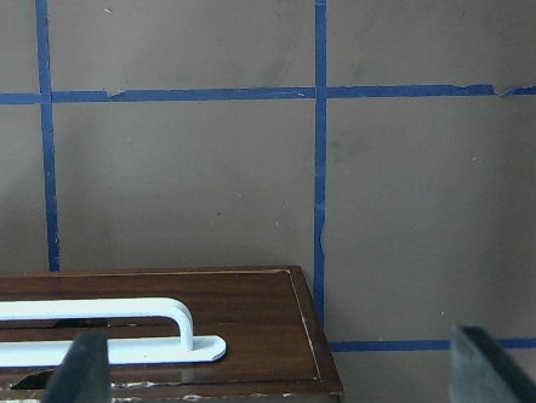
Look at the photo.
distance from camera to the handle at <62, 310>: 14.0in
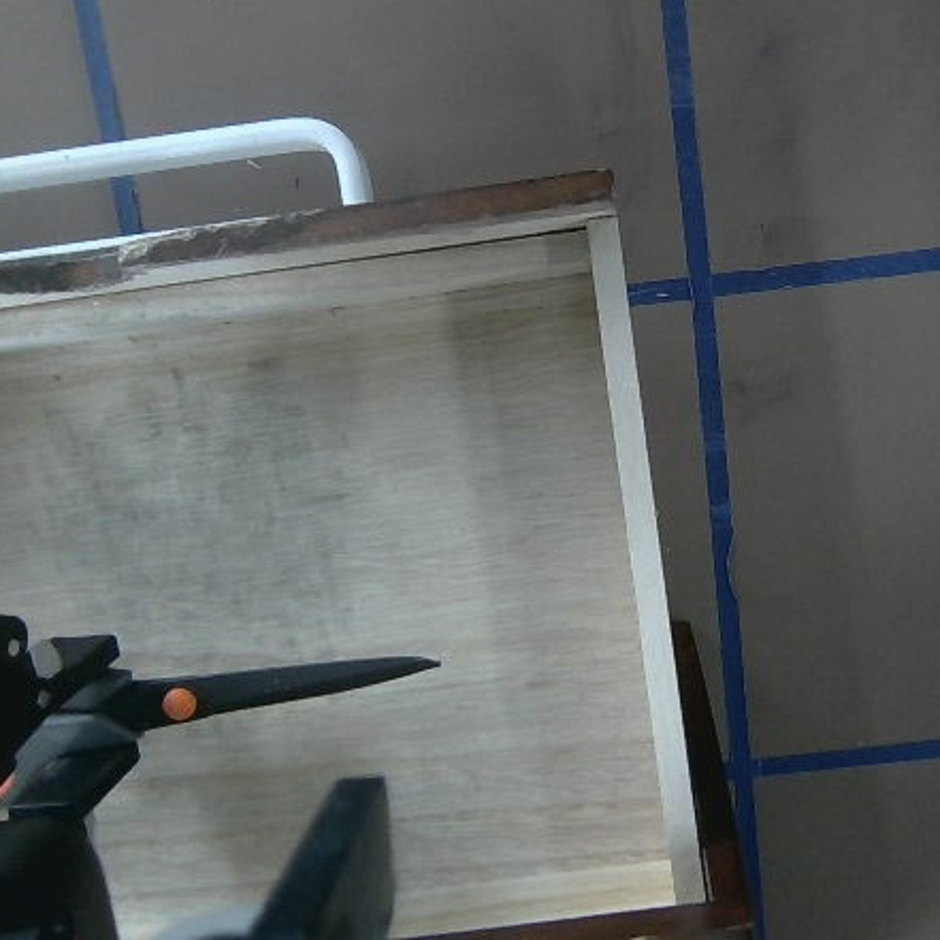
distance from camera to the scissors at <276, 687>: 11.9in
